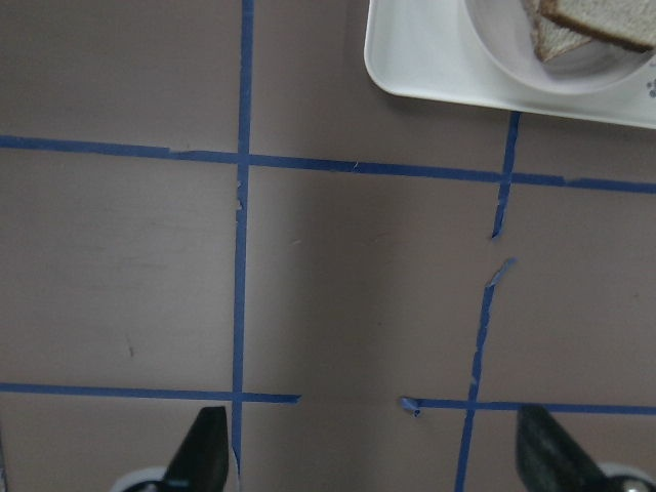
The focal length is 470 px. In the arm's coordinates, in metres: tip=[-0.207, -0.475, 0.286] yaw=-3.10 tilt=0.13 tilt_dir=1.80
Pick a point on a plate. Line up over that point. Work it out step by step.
Plate: pixel (598, 66)
Going straight down, the gripper lands at: (336, 237)
Error right in the image ≈ 0.228 m
Error up in the image ≈ 0.152 m
Image right, in the arm's axes = (cos(yaw), sin(yaw)) = (cos(-3.10), sin(-3.10)) = (-0.999, -0.042)
Image up, in the arm's axes = (-sin(yaw), cos(yaw)) = (0.042, -0.999)
Move = error right × image right + error up × image up = 0.228 × (-0.999, -0.042) + 0.152 × (0.042, -0.999) = (-0.221, -0.161) m
Goal = tip + move = (-0.207, -0.475) + (-0.221, -0.161) = (-0.428, -0.636) m
Length of the move = √((-0.221)² + (-0.161)²) = 0.273 m
Lined up before moving (within 0.02 m)? 0.273 ≥ 0.02, so no
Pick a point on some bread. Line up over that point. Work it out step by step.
Bread: pixel (625, 23)
Going straight down, the gripper lands at: (336, 237)
Error right in the image ≈ 0.227 m
Error up in the image ≈ 0.179 m
Image right, in the arm's axes = (cos(yaw), sin(yaw)) = (cos(-3.10), sin(-3.10)) = (-0.999, -0.042)
Image up, in the arm's axes = (-sin(yaw), cos(yaw)) = (0.042, -0.999)
Move = error right × image right + error up × image up = 0.227 × (-0.999, -0.042) + 0.179 × (0.042, -0.999) = (-0.219, -0.188) m
Goal = tip + move = (-0.207, -0.475) + (-0.219, -0.188) = (-0.426, -0.663) m
Length of the move = √((-0.219)² + (-0.188)²) = 0.289 m
Lined up before moving (within 0.02 m)? 0.289 ≥ 0.02, so no
